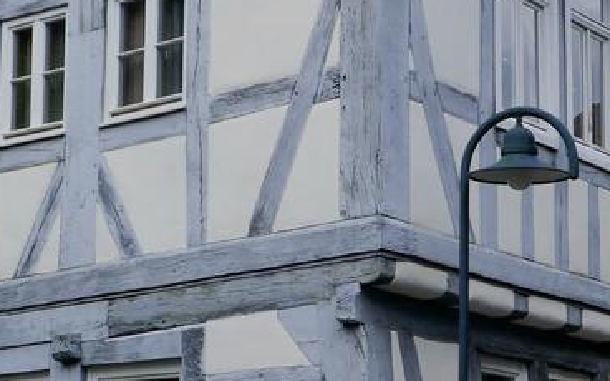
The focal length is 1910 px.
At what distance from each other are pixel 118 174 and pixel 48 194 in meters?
0.77

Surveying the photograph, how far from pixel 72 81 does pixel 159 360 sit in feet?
7.31

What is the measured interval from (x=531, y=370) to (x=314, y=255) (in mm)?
2265

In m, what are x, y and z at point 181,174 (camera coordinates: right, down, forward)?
(-0.82, -0.10, 12.69)

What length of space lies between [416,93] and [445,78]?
1.33 ft

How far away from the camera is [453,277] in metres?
11.9

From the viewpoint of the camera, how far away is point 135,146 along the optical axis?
1306 cm

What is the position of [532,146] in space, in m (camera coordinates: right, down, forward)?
(1.26, -0.24, 10.56)

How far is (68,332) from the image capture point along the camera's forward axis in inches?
522

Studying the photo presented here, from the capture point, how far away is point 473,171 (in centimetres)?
1067

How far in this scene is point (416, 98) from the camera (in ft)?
39.4

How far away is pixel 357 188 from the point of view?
38.1ft

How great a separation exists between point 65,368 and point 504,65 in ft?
12.0

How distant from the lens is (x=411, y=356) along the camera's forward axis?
1174cm

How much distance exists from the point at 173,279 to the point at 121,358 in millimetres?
708

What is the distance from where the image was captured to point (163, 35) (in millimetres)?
13142

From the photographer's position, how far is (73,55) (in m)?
13.6

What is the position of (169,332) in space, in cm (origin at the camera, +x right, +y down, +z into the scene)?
(-88, 92, 1253)
